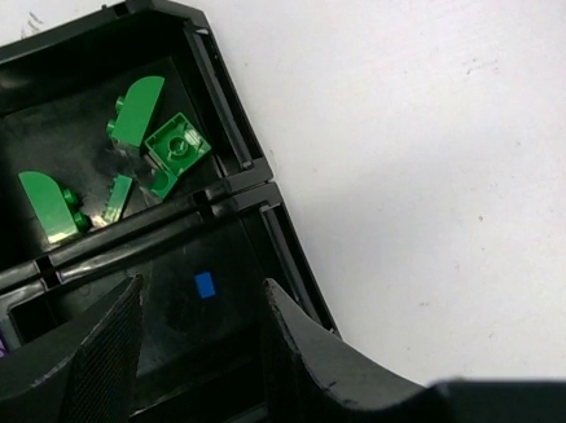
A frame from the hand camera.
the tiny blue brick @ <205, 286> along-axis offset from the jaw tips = 10.5 cm.
